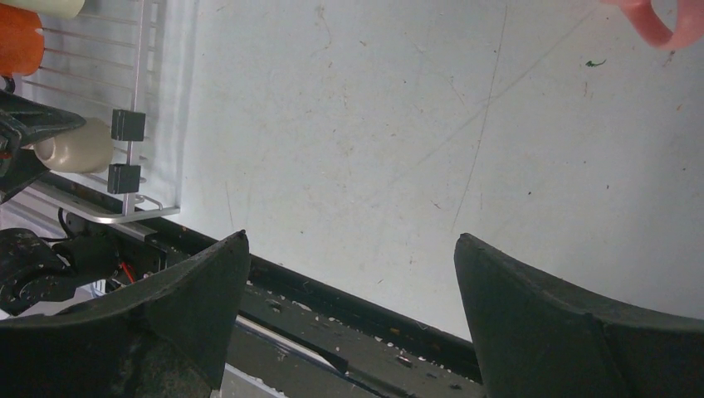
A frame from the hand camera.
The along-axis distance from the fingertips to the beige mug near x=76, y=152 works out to 20.5 centimetres.
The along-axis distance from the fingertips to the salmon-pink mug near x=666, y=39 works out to 10.7 centimetres.
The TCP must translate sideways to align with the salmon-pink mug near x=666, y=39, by 17.1 centimetres right.
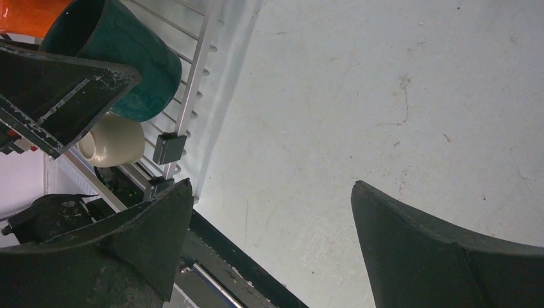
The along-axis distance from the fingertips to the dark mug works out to 11.2 centimetres.
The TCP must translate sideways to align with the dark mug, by 12.6 centimetres left.
